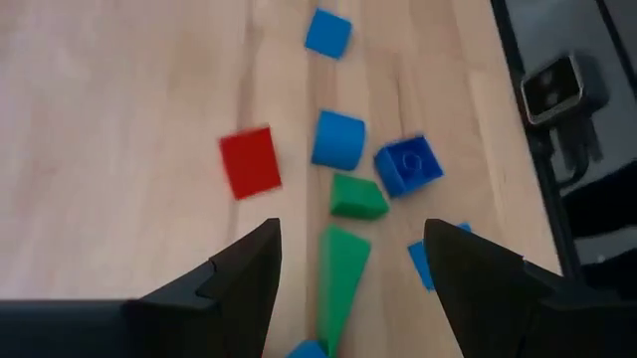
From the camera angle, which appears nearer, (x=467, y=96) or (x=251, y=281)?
(x=251, y=281)

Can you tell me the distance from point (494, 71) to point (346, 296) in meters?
0.246

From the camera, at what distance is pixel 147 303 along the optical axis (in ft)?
0.120

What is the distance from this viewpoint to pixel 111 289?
16.5 centimetres

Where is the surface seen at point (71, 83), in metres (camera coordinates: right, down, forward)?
(-0.154, -0.061, 0.196)

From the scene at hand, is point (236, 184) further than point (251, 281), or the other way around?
point (236, 184)

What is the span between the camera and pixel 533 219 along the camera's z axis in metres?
0.242

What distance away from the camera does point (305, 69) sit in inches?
9.42

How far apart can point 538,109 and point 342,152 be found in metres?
0.170

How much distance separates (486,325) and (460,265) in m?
0.015

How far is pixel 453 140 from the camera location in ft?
0.817

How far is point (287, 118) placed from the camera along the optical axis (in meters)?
0.222

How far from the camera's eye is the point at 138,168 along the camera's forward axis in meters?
0.188

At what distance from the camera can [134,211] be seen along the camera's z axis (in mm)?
180

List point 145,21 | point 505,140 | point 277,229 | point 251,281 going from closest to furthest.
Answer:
point 251,281
point 277,229
point 145,21
point 505,140

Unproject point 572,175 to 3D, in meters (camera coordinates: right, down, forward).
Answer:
(0.195, -0.005, 0.247)

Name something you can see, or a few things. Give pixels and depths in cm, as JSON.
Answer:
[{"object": "long green wedge-shaped toy block", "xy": [341, 270], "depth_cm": 16.7}]

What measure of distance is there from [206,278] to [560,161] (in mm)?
287
